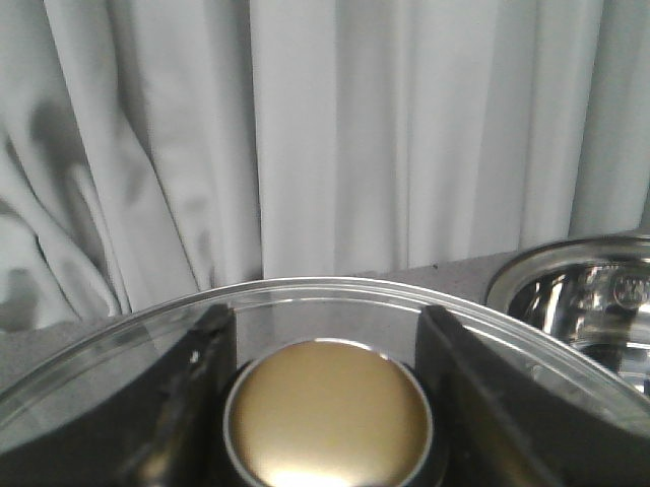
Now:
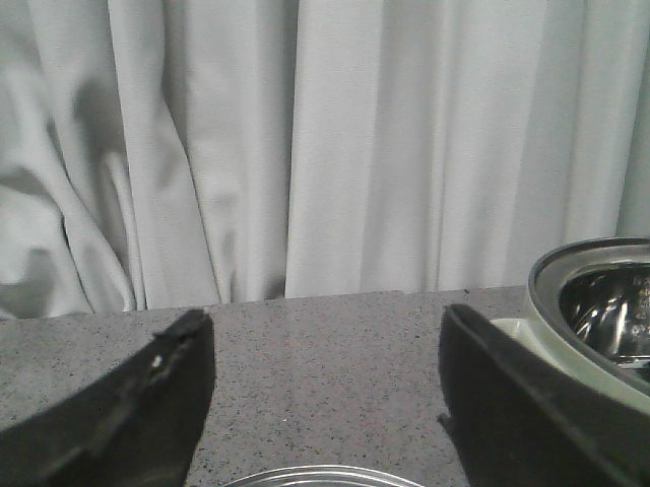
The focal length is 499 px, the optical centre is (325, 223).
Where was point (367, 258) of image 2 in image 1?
[338, 245]
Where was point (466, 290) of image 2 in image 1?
[435, 266]
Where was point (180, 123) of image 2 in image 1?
[143, 134]
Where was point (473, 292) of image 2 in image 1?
[441, 267]
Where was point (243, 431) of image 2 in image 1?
hidden
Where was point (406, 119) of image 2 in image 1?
[367, 111]
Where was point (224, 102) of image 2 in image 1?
[184, 111]
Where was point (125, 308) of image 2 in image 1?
[110, 313]
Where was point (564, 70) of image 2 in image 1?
[519, 54]
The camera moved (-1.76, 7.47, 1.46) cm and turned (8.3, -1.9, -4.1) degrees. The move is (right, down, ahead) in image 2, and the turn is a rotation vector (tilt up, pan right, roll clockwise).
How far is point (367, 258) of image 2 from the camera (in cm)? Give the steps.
In image 1: (338, 245)
Lens distortion: small
Without the rotation = (338, 245) rotated by (-8.3, 1.9, 4.1) degrees = (351, 320)
Shift in y = 320 - 258 = 62 px
Pixels from centre = 320 - 223 = 97 px
Depth = (focal length * move down - pixels from centre * move ahead) / shift = (499 * 7.47 - 97 * 1.46) / 62 = (3727.53 - 141.62) / 62 = 3585.91 / 62 = 57.8 cm
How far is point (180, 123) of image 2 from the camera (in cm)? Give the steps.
In image 1: (143, 134)
Lens distortion: small
Without the rotation = (143, 134) rotated by (-8.3, 1.9, 4.1) degrees = (168, 196)
Shift in y = 196 - 123 = 73 px
Pixels from centre = 196 - 223 = -27 px
Depth = (focal length * move down - pixels from centre * move ahead) / shift = (499 * 7.47 - (-27) * 1.46) / 73 = (3727.53 - (-39.42)) / 73 = 3766.95 / 73 = 51.6 cm
